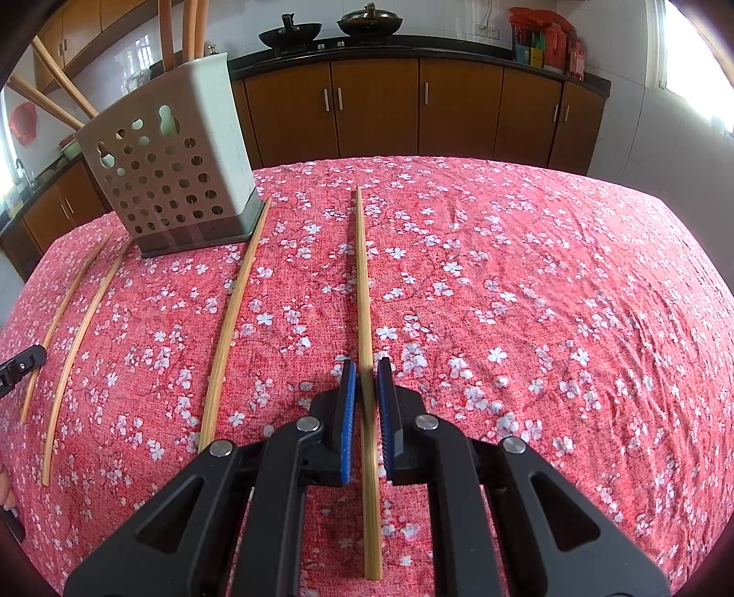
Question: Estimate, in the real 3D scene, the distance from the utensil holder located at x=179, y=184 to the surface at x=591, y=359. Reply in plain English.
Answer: They're about 289 millimetres apart.

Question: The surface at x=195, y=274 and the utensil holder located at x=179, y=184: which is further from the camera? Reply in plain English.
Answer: The surface at x=195, y=274, I'd say.

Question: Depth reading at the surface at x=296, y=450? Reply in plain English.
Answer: I'd say 65 millimetres.

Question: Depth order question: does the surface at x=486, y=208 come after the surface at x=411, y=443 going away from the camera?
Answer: yep

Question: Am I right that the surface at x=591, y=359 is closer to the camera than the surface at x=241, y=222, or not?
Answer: yep

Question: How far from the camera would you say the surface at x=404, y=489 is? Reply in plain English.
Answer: About 95 millimetres from the camera.

